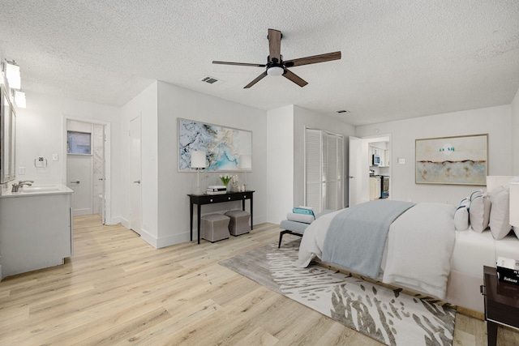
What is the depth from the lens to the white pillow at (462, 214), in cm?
211.0
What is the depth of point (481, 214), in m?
2.04
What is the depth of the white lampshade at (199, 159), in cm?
377.1
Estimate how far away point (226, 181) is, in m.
4.30
